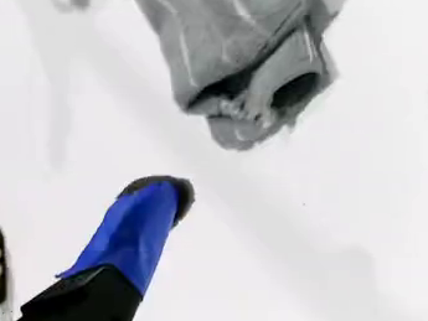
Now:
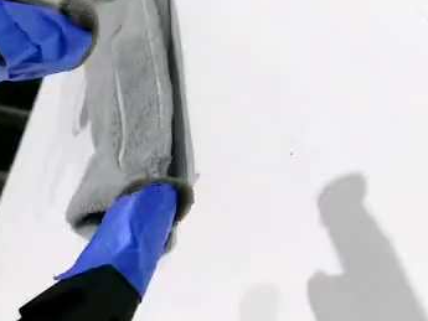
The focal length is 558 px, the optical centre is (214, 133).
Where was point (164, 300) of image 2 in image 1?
[379, 173]
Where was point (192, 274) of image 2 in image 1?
[420, 136]
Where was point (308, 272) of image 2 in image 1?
out of view
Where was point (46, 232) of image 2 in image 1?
[100, 174]
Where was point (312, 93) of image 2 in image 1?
out of view
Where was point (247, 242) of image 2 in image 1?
out of view
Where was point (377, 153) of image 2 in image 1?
out of view
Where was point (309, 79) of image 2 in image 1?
out of view
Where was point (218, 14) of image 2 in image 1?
out of view
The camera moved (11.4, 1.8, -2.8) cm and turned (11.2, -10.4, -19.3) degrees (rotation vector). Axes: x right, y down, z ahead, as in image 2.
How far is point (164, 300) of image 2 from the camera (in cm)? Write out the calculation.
Same point in image 1: (379, 173)
Lens distortion: small
Without the rotation = (379, 173) rotated by (-11.2, 10.4, 19.3) degrees = (460, 369)
Disparity in x = 460 - 164 = 296 px
Pixels from centre = 460 - 214 = 246 px
Depth = (focal length * move right - pixels from centre * move ahead) / disparity = (558 * 11.4 - 246 * (-2.8)) / 296 = (6361.2 - (-688.8)) / 296 = 7050 / 296 = 23.8 cm
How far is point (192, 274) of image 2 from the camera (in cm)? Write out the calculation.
Same point in image 1: (420, 136)
Lens distortion: small
Without the rotation = (420, 136) rotated by (-11.2, 10.4, 19.3) degrees = (519, 346)
Disparity in x = 519 - 192 = 327 px
Pixels from centre = 519 - 214 = 305 px
Depth = (focal length * move right - pixels from centre * move ahead) / disparity = (558 * 11.4 - 305 * (-2.8)) / 327 = (6361.2 - (-854)) / 327 = 7215.2 / 327 = 22.1 cm
